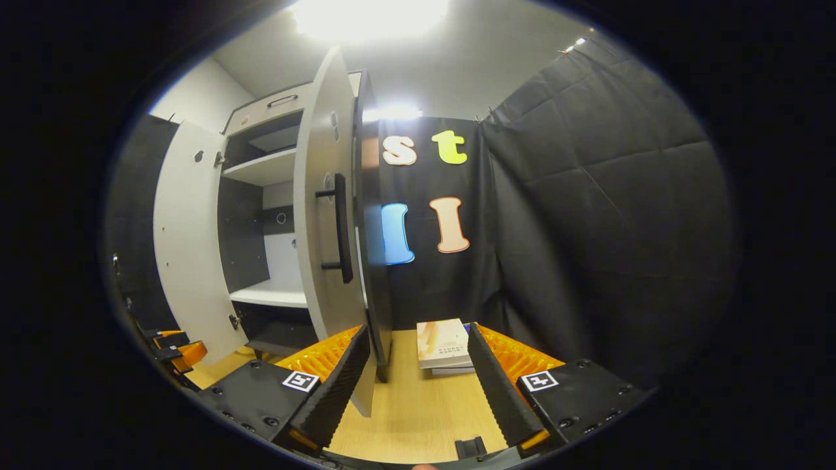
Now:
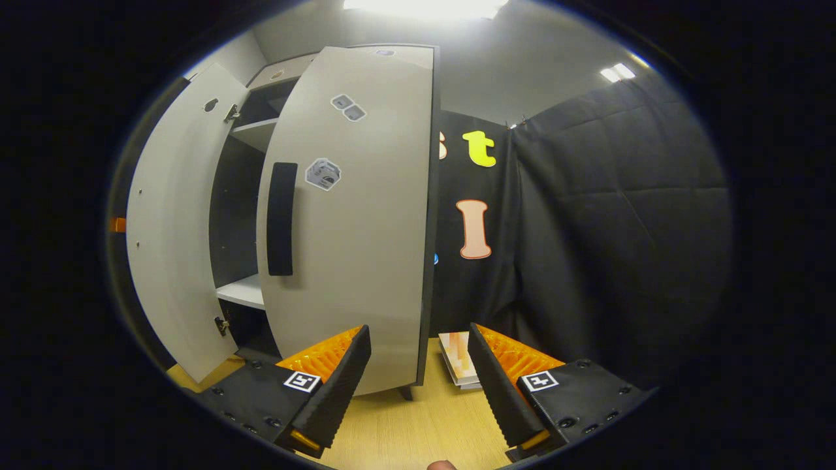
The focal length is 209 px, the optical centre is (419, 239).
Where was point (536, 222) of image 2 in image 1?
[511, 210]
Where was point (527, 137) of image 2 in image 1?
[494, 128]
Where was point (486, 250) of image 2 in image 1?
[463, 243]
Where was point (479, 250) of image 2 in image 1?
[456, 243]
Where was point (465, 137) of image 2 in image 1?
[434, 139]
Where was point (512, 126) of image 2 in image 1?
[481, 120]
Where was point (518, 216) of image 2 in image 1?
[495, 207]
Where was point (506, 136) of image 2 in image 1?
[477, 130]
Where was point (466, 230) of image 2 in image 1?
[441, 226]
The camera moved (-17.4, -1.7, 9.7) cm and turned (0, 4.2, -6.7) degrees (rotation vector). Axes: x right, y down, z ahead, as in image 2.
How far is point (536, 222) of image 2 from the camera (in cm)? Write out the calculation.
Same point in image 1: (511, 210)
Lens distortion: too large to triangulate
Depth by eye ≈ 93.4 cm
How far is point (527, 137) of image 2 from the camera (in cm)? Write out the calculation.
Same point in image 1: (494, 128)
Lens distortion: too large to triangulate
Depth by eye ≈ 96.6 cm
